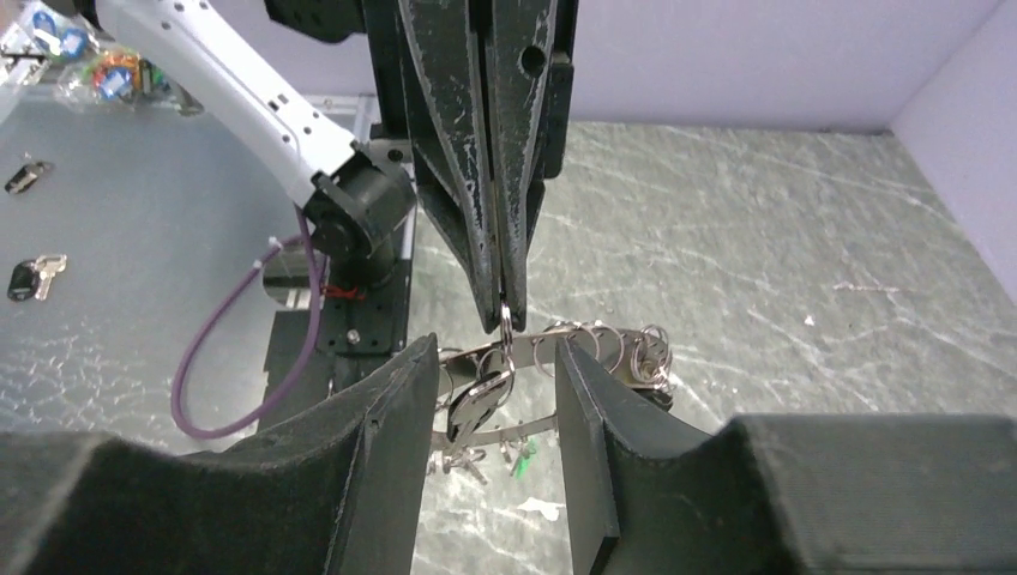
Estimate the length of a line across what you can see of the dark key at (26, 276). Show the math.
Physical span ≈ 4.4 cm
Edge pixels: (18, 301), (32, 260)
Span in the image = √((32 − 18)² + (301 − 260)²) = 43 px
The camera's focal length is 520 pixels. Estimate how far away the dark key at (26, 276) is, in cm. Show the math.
Distance = focal length × physical span ÷ span in the image = 520 × 4.4 ÷ 43 = 53.2 cm
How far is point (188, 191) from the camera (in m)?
0.589
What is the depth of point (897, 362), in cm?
54.9
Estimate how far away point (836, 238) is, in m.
0.643
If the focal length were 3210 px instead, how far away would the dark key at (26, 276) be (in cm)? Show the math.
Distance = focal length × physical span ÷ span in the image = 3210 × 4.4 ÷ 43 = 328.5 cm
